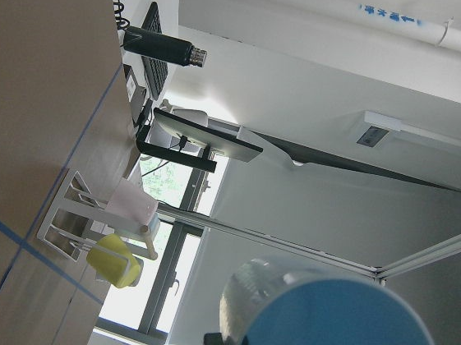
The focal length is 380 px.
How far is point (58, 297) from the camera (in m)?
0.836
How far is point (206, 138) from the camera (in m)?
1.118
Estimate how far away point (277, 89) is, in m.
2.609
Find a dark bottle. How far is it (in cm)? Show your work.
Pixel: (145, 43)
Endpoints: (124, 37), (204, 59)
Apparent span = sqrt((204 - 124)**2 + (59 - 37)**2) = 83 px
Physical span ~ 22.7 cm
Depth = focal length * physical span / apparent span = 380 * 22.7 / 83 = 103.9 cm
